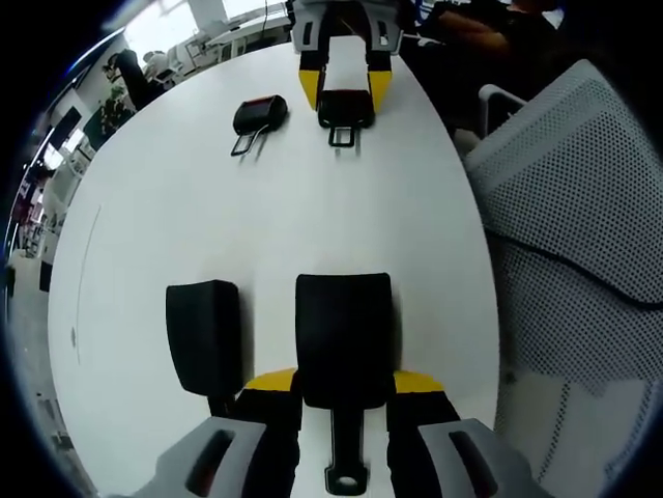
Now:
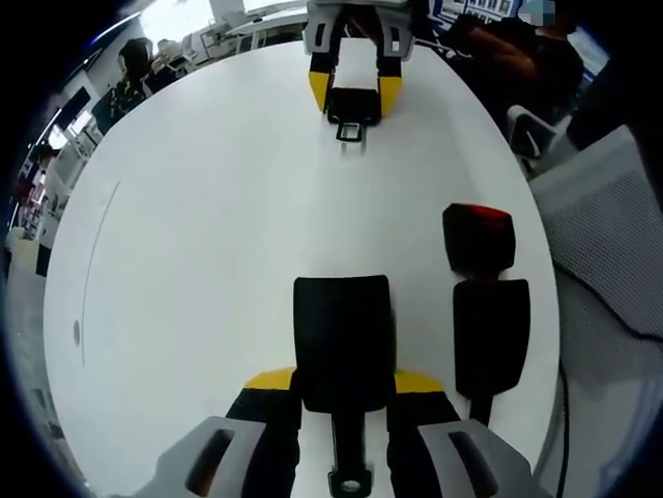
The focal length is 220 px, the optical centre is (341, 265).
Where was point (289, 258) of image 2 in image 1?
[186, 264]
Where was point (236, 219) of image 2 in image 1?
[160, 234]
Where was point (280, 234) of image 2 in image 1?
[182, 245]
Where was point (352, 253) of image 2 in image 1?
[226, 257]
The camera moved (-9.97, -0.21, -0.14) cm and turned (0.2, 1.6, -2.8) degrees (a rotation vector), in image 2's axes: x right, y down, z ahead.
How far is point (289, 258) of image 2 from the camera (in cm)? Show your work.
Match in image 1: (186, 264)
Lens distortion: too large to triangulate
Estimated depth ≈ 15.1 cm
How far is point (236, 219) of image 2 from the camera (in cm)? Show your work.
Match in image 1: (160, 234)
Lens distortion: too large to triangulate
Estimated depth ≈ 16.1 cm
